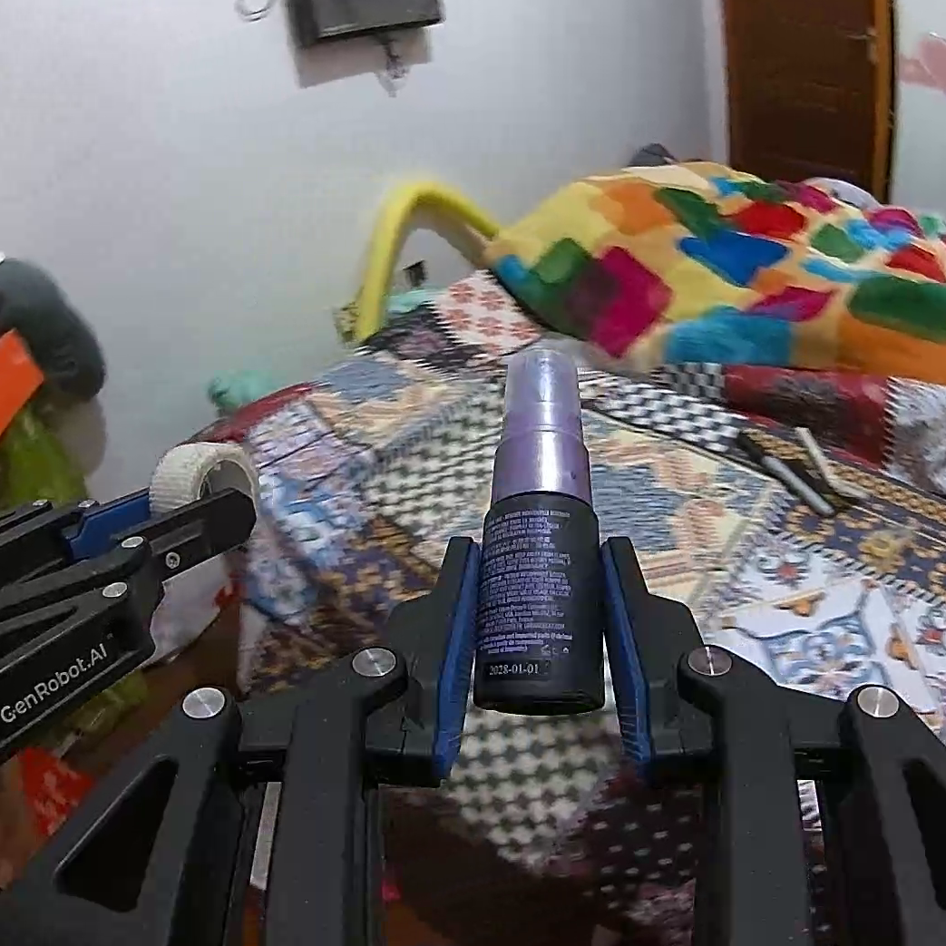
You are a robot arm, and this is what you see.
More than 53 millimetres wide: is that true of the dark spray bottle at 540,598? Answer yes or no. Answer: no
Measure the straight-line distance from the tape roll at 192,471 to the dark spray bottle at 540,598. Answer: 127 millimetres
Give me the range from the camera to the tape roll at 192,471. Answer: 159 millimetres
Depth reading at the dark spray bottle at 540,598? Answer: 101 millimetres
